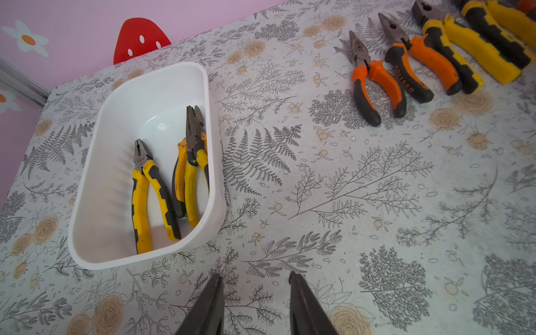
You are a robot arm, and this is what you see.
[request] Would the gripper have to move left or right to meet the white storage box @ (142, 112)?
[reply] left
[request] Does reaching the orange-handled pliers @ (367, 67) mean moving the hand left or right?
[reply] right
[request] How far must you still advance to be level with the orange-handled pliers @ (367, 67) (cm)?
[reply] 23
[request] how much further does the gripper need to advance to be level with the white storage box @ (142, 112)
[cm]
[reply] 25
